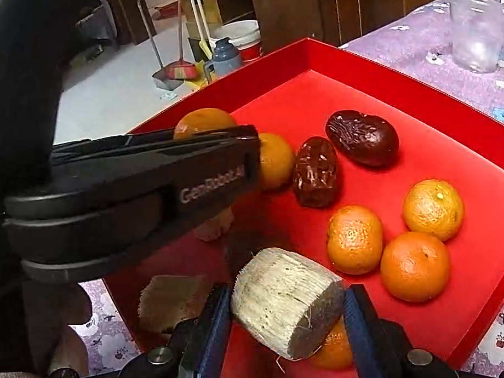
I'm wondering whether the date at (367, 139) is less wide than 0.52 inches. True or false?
False.
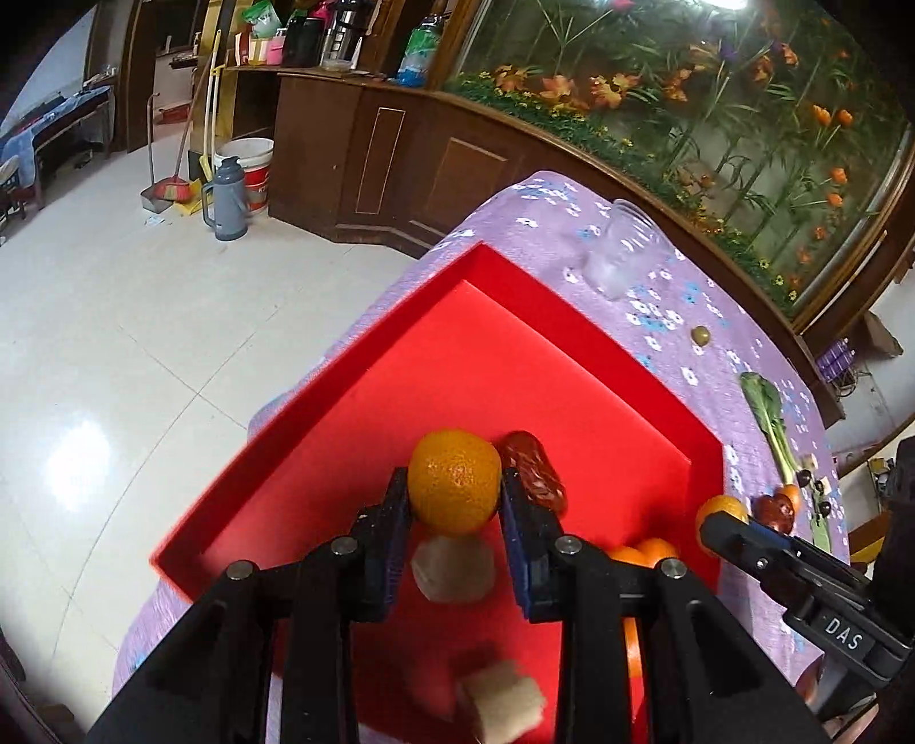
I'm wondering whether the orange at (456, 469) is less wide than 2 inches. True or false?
True.
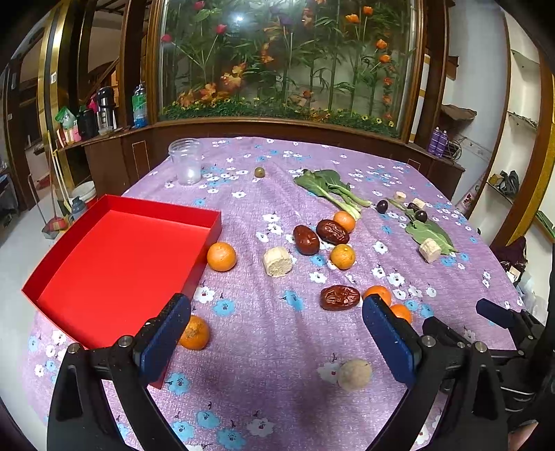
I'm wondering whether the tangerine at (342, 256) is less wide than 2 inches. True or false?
True.
